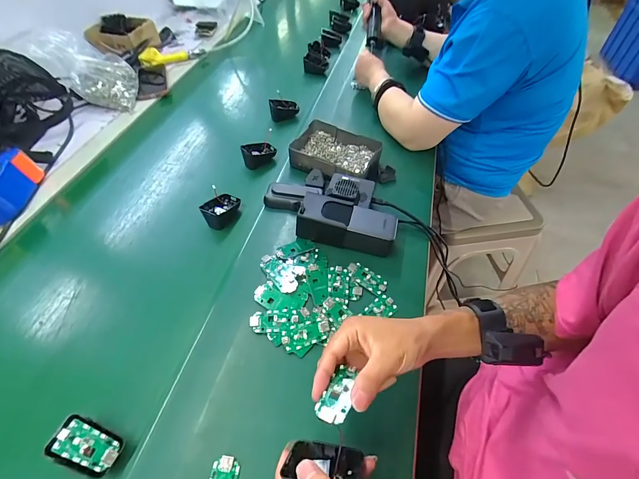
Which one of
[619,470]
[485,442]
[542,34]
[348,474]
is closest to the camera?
[619,470]

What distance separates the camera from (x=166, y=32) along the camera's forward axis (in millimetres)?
1015

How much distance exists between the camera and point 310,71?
917 millimetres

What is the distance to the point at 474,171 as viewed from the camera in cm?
75.2

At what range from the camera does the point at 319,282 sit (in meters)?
0.485

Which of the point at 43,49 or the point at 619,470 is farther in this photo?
the point at 43,49

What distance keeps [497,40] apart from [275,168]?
44.9 cm

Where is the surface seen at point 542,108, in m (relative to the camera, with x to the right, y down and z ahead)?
(0.438, -0.257, 0.641)

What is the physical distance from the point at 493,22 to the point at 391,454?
658 mm

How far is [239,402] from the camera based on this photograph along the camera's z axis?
0.389 metres

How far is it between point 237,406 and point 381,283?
0.847 ft

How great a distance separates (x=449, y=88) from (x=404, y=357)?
51.0 cm

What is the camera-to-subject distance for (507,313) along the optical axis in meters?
0.383

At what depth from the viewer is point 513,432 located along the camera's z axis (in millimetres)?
380

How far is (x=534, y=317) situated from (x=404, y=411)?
0.193 m

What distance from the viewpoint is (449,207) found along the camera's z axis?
2.662 ft

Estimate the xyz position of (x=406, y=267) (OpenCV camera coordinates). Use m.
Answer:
(0.139, 0.045, 0.517)

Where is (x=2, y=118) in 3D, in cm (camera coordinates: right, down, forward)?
(-74.3, -28.5, 76.4)

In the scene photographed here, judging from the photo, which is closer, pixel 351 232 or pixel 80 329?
pixel 351 232

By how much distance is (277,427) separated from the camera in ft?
1.250

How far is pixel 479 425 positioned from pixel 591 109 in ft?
4.642

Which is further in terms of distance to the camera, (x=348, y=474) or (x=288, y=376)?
(x=288, y=376)

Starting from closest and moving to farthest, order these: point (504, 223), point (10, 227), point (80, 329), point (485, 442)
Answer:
point (485, 442)
point (10, 227)
point (80, 329)
point (504, 223)
